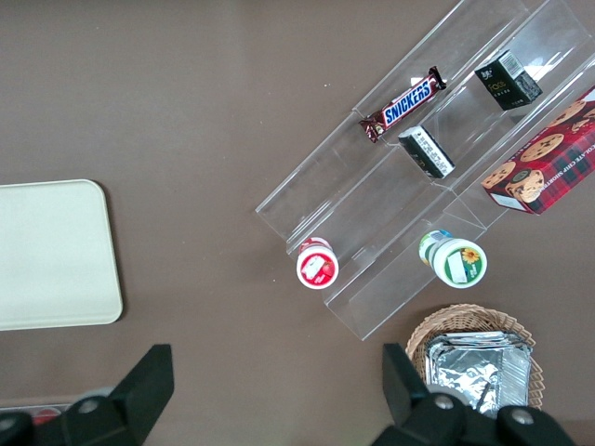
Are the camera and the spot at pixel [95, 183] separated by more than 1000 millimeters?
no
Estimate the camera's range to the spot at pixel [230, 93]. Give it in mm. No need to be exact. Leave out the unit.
581
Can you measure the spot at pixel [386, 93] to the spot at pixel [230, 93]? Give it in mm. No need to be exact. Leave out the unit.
244
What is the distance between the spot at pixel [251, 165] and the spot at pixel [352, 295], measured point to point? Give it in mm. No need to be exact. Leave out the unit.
271
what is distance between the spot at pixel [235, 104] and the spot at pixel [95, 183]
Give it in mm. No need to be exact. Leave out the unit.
266
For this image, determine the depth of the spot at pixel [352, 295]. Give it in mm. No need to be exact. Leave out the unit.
611
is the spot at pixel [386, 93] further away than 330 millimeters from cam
yes
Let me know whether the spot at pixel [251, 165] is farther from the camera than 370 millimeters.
yes
